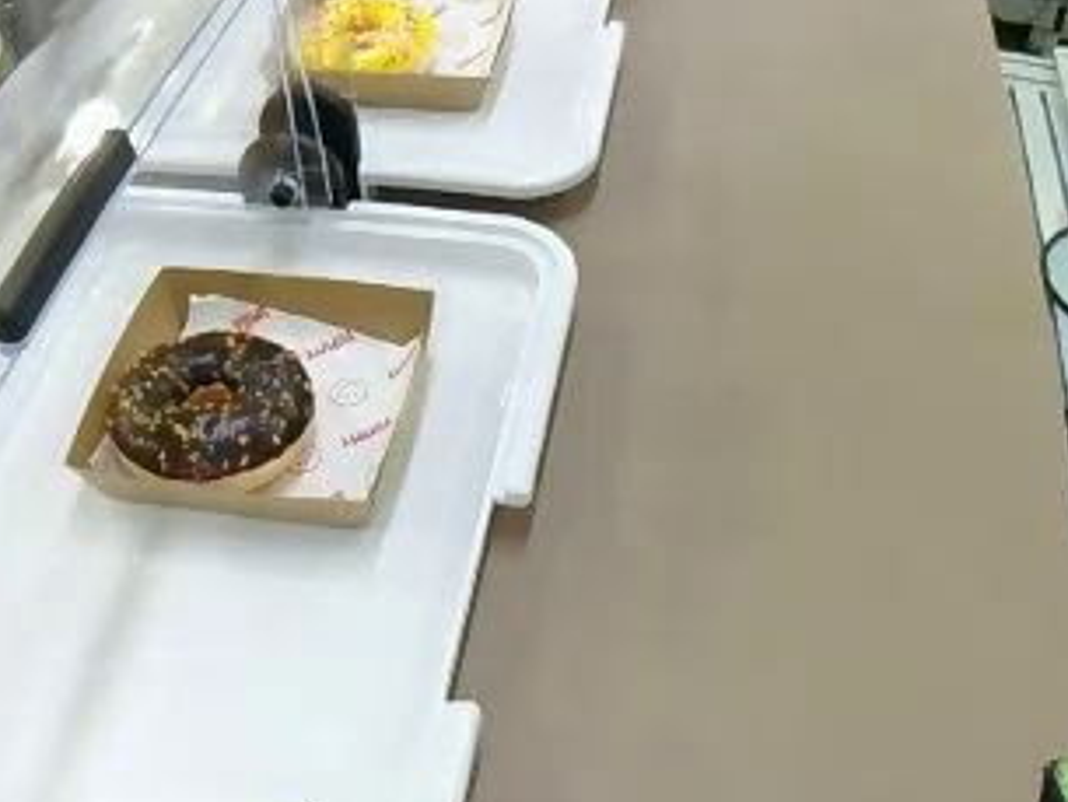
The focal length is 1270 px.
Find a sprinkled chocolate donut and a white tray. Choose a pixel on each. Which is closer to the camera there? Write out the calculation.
Sprinkled chocolate donut: at (211, 408), depth ≈ 55.0 cm
White tray: at (96, 688), depth ≈ 48.6 cm
Depths: 48.6 < 55.0
Closer: white tray
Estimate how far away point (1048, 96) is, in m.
1.048
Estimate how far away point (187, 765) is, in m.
0.465
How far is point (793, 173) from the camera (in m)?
0.717
